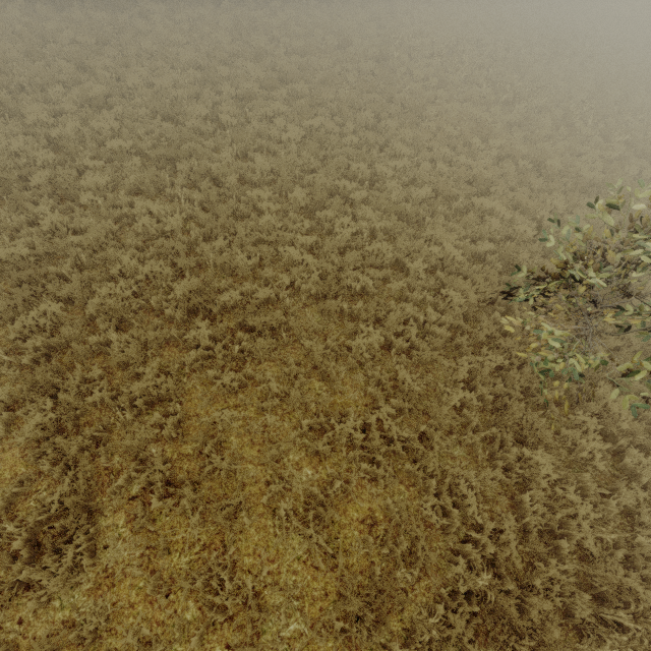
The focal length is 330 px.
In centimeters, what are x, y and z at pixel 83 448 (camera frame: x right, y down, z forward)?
(-369, 187, 498)

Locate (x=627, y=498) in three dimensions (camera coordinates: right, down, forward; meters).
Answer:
(4.94, 2.84, 5.33)

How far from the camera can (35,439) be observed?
4.90 meters

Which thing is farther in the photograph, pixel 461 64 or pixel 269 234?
pixel 461 64

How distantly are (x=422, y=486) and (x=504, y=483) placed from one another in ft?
4.78

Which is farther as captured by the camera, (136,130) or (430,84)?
(430,84)

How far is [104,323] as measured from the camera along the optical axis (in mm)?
6059

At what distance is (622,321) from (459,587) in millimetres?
4450

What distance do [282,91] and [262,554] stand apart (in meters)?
14.5

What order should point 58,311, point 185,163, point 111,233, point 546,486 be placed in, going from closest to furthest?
point 546,486 < point 58,311 < point 111,233 < point 185,163

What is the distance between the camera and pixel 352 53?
56.6 ft

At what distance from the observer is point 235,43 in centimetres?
1566

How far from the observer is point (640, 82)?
788 inches

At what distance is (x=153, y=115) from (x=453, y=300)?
11.9 meters

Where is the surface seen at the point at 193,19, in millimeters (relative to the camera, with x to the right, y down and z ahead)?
(-6956, -16140, 17188)

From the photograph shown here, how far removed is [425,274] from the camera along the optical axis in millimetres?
8008

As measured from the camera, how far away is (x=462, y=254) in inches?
344

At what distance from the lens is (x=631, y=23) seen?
106ft

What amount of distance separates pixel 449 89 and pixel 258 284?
1566 cm

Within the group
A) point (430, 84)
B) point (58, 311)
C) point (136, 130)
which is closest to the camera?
point (58, 311)

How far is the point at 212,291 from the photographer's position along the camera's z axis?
263 inches

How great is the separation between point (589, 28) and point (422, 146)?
3401 cm

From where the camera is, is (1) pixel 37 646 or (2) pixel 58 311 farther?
(2) pixel 58 311
